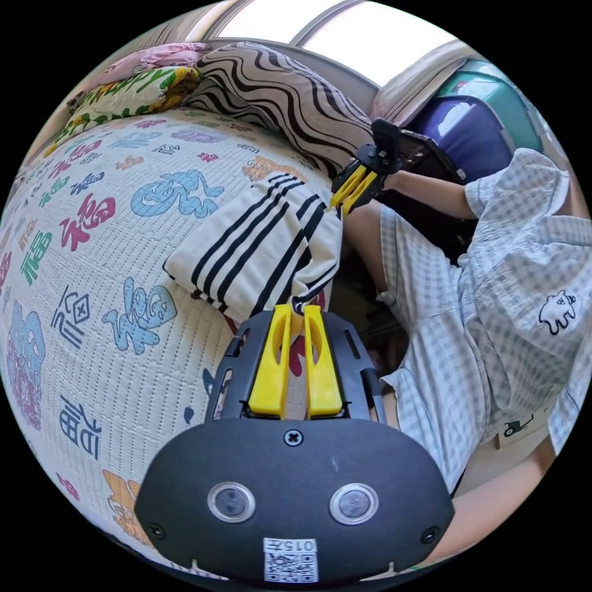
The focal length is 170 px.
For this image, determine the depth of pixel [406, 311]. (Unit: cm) around 42 centimetres
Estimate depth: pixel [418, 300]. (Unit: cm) around 37 centimetres
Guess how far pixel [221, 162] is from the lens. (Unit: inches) around 14 inches
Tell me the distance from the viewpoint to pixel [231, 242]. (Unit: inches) around 9 inches
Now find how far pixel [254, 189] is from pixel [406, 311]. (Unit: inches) around 18 inches
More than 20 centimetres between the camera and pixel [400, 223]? yes
